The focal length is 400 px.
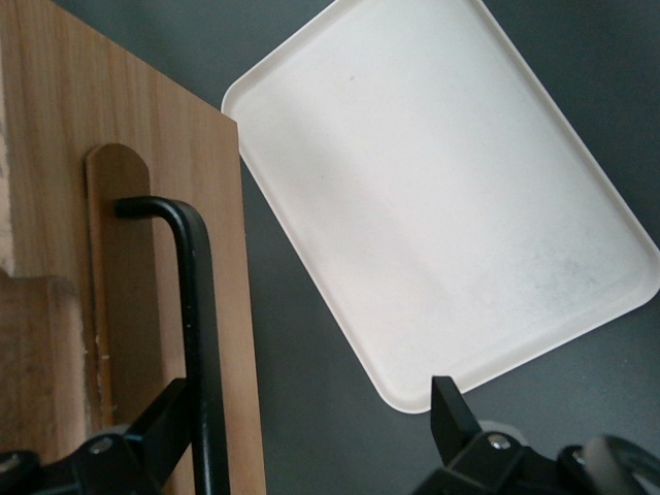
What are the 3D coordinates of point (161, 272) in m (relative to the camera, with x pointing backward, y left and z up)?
(-0.171, 0.075, -0.011)

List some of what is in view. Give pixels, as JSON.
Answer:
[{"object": "black wire handle", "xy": [196, 330]}]

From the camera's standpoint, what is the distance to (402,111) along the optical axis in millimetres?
385

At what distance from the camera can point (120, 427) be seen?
0.445ft

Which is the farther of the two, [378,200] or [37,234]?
[378,200]

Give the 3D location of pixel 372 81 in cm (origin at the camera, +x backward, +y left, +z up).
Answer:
(-39.2, -3.8, 16.4)

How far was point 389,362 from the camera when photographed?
0.393 meters

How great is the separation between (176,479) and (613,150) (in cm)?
39.4

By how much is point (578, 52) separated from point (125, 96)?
1.197 ft

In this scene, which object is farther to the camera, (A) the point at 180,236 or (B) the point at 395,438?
(B) the point at 395,438

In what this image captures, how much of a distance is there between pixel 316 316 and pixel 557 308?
0.746ft

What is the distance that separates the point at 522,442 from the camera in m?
0.364

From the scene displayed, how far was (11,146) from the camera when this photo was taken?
119 mm

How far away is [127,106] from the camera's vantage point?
166mm

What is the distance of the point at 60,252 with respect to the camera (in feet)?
0.424

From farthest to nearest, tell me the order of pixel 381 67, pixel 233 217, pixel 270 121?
1. pixel 270 121
2. pixel 381 67
3. pixel 233 217

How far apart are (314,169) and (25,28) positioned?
292 millimetres

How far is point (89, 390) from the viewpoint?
5.12 inches
